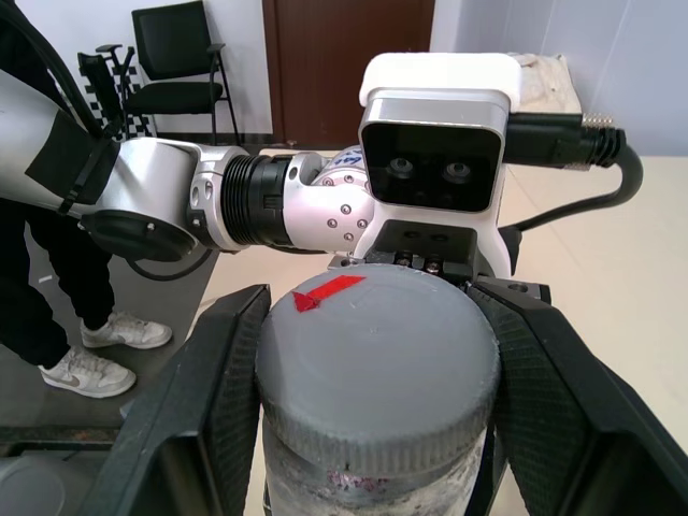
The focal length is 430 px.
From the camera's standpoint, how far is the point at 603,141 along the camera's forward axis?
0.121 m

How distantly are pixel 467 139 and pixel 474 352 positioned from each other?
63 mm

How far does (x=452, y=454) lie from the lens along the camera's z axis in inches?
2.81

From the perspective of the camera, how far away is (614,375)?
0.209 feet

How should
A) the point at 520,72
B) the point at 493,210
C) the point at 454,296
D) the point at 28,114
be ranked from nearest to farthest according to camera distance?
1. the point at 454,296
2. the point at 520,72
3. the point at 493,210
4. the point at 28,114

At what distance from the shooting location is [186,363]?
2.64 inches

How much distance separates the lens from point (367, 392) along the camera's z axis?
7.1cm

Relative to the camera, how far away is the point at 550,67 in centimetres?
112.0

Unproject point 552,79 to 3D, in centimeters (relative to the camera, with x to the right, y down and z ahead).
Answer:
(57.1, -48.2, 109.7)

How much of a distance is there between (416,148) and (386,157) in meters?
0.012

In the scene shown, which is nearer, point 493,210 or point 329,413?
point 329,413

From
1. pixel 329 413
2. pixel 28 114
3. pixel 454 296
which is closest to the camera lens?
pixel 329 413

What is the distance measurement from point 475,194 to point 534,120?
1.09 inches

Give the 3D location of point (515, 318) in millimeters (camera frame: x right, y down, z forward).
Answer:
(33, 11, 77)

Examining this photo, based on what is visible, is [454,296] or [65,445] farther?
[65,445]

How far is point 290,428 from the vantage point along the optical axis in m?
0.072

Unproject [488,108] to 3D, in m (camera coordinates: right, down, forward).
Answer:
(0.041, -0.041, 0.112)

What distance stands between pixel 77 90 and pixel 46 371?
111.1 centimetres

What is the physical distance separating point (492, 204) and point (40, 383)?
136.2 centimetres

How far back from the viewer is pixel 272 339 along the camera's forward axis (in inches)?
3.34

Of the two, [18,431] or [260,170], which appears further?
[18,431]

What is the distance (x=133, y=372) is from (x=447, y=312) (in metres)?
1.255

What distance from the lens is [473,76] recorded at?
0.115m
